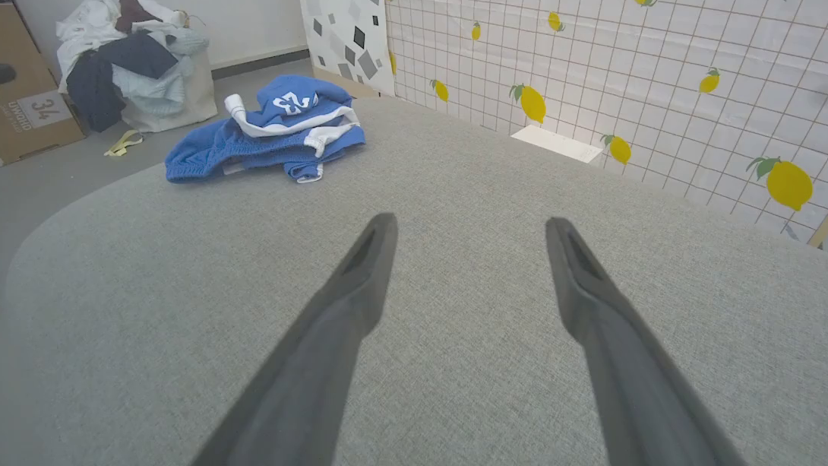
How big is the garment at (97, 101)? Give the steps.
Actual size: about 24.8 cm
Edges: (81, 54), (107, 129)
Size in pixels = sqrt((107 - 81)^2 + (129 - 54)^2) = 79 px
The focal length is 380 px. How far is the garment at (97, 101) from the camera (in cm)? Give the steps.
Distance = focal length * actual size / size in pixels = 380 * 24.8 / 79 = 119.3 cm
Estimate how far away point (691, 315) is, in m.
0.26
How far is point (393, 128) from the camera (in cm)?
51.5
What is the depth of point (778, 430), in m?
0.20
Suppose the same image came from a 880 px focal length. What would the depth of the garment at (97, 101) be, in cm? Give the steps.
Distance = focal length * actual size / size in pixels = 880 * 24.8 / 79 = 276.3 cm
